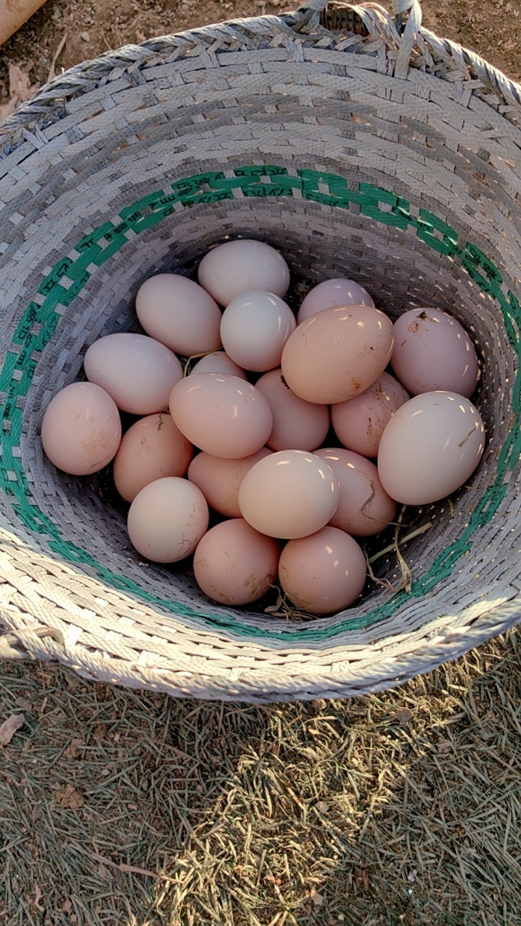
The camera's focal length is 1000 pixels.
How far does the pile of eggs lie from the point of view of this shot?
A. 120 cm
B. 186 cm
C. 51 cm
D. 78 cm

C

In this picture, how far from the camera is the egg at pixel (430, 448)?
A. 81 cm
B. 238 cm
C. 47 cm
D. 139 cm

C

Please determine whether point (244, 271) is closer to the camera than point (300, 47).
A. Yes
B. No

B

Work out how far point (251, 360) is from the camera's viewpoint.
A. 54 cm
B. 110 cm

A

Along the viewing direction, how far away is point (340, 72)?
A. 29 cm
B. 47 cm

B

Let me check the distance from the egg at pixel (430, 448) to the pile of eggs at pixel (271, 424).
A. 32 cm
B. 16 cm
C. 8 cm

C

